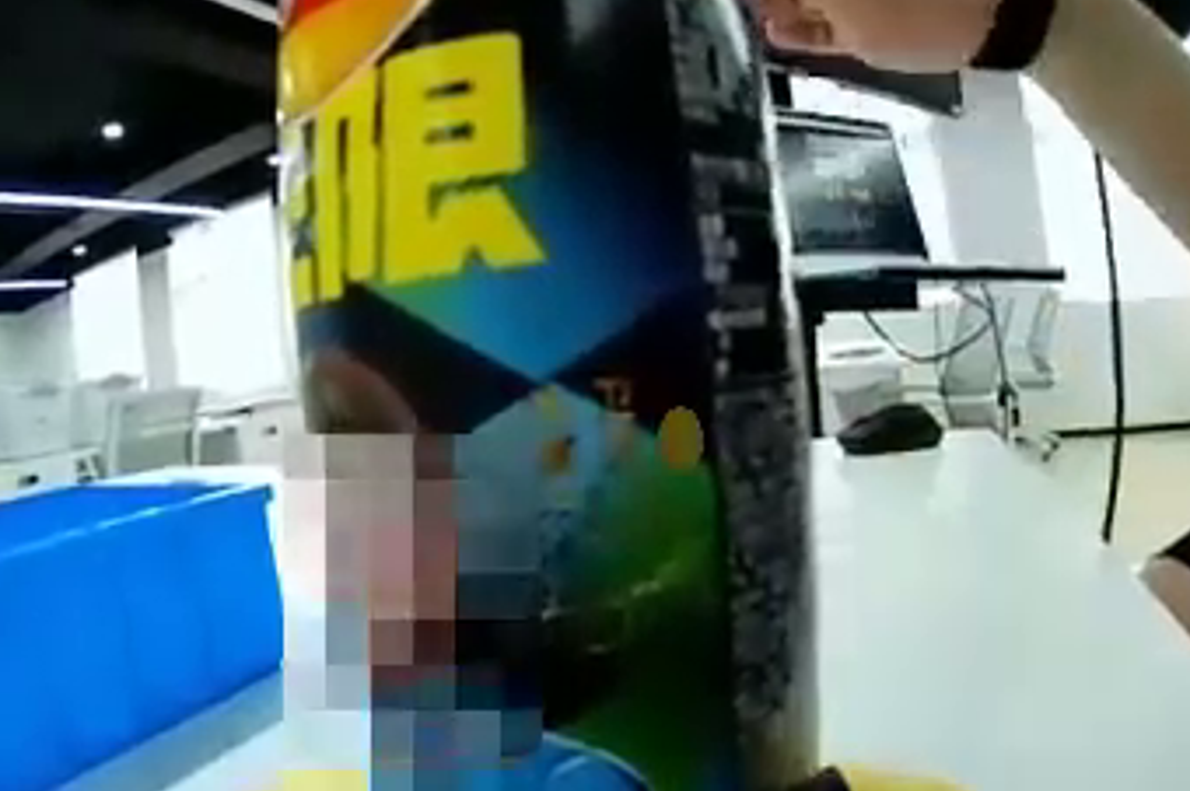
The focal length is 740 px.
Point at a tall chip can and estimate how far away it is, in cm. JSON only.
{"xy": [551, 351], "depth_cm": 6.3}
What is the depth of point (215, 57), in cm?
336.6
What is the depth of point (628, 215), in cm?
6.2
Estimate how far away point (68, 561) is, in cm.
17.4
